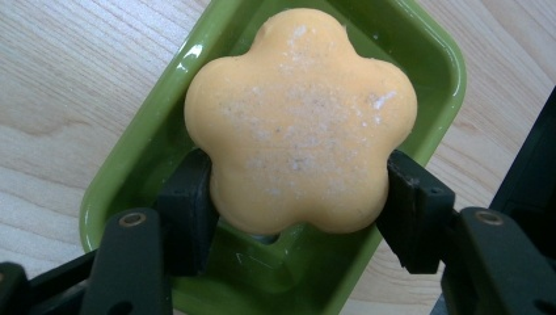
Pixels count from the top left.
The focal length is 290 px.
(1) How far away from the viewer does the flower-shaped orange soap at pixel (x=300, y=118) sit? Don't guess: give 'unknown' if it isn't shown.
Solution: 7.1 centimetres.
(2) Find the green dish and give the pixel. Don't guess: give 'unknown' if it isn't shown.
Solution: (x=131, y=177)
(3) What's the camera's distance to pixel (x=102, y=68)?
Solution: 10.8 centimetres.
